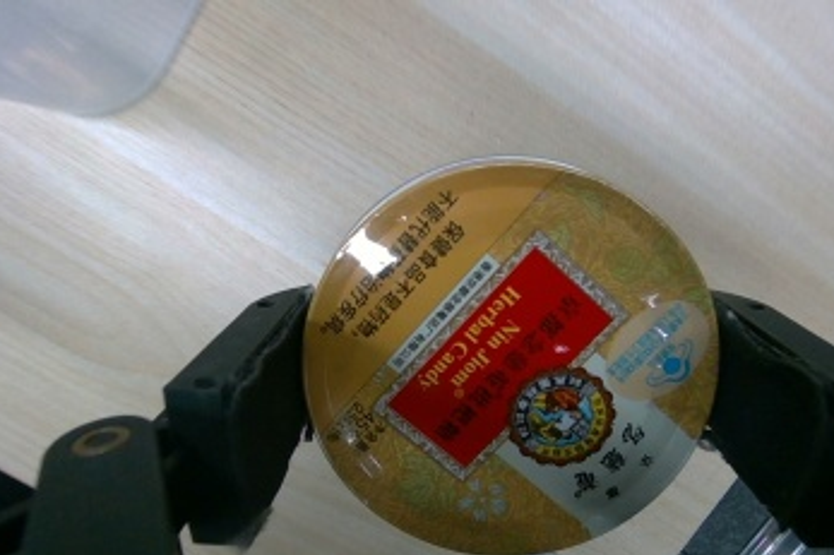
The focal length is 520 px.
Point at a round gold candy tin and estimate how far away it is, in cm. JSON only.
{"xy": [510, 342], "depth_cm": 8.1}
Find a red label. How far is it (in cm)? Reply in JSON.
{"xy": [539, 320], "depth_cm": 8.0}
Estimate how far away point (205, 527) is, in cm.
7.0
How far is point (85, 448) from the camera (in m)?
0.06
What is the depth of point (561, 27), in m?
0.14
